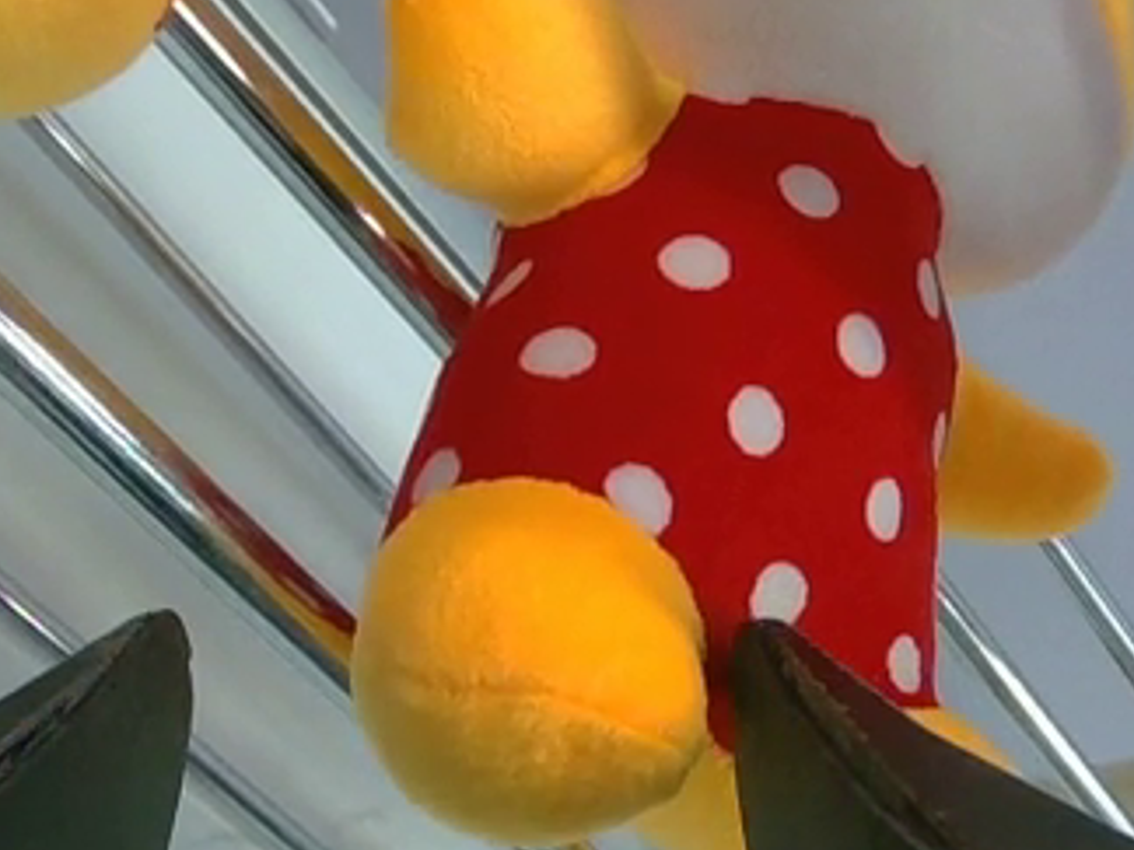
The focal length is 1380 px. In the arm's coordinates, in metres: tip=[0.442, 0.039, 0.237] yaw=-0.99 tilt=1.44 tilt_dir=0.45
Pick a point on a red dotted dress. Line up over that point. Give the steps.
Red dotted dress: at (708, 348)
Where the gripper would land: (464, 642)
Gap right in the image ≈ 0.008 m
Gap up in the image ≈ 0.028 m
Image right, in the arm's axes = (cos(yaw), sin(yaw)) = (cos(-0.99), sin(-0.99)) = (0.549, -0.836)
Image up, in the arm's axes = (-sin(yaw), cos(yaw)) = (0.836, 0.549)
Move = gap right · image right + gap up · image up = 0.008 · (0.549, -0.836) + 0.028 · (0.836, 0.549) = (0.028, 0.009) m
New position = tip + move = (0.442, 0.039) + (0.028, 0.009) = (0.470, 0.048) m
Length of the move = √(0.028² + 0.009²) = 0.029 m
Lined up before the move (within 0.02 m)? 0.029 ≥ 0.02, so no
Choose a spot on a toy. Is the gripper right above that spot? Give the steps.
Toy: at (771, 50)
Where the gripper would land: (464, 642)
Gap right in the image ≈ 0.017 m
Gap up in the image ≈ 0.076 m
Image right, in the arm's axes = (cos(yaw), sin(yaw)) = (cos(-0.99), sin(-0.99)) = (0.549, -0.836)
Image up, in the arm's axes = (-sin(yaw), cos(yaw)) = (0.836, 0.549)
Move = gap right · image right + gap up · image up = 0.017 · (0.549, -0.836) + 0.076 · (0.836, 0.549) = (0.073, 0.028) m
New position = tip + move = (0.442, 0.039) + (0.073, 0.028) = (0.515, 0.067) m
Length of the move = √(0.073² + 0.028²) = 0.078 m
Lined up (within 0.02 m)? 0.078 ≥ 0.02, so no
